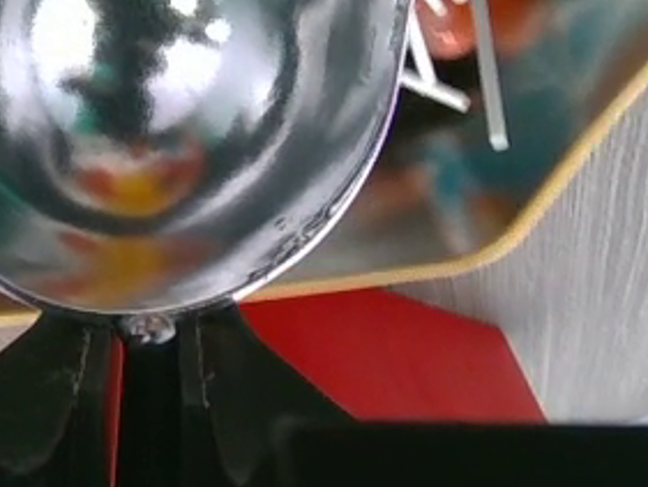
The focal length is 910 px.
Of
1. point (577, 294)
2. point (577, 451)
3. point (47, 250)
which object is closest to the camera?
point (577, 451)

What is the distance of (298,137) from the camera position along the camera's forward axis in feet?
0.39

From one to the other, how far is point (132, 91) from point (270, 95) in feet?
0.06

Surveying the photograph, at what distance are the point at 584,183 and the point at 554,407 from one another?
0.789 feet

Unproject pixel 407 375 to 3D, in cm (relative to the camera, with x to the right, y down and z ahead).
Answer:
(2.4, 4.0, 29.1)

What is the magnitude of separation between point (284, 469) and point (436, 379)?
0.888 ft

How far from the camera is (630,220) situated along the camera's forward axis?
0.33m

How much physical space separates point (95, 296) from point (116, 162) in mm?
17

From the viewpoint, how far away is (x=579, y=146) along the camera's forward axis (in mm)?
168

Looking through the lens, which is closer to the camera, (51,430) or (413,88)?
(51,430)

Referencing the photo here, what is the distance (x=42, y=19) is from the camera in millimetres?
102

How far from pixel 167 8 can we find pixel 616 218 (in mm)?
242

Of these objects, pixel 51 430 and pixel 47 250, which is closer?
pixel 51 430

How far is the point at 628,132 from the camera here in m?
0.27

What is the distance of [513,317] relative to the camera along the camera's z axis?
1.205 ft

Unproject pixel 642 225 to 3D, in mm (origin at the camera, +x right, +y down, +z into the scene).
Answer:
(107, -7, 332)

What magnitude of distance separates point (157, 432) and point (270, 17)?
52 millimetres

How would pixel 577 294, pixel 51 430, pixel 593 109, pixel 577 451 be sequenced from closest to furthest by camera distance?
pixel 577 451 < pixel 51 430 < pixel 593 109 < pixel 577 294

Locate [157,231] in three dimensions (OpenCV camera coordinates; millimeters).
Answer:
(-21, -1, 115)

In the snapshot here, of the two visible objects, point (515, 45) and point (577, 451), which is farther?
point (515, 45)

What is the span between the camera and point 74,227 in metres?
0.11

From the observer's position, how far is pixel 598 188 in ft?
0.97

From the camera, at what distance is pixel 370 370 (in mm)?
275
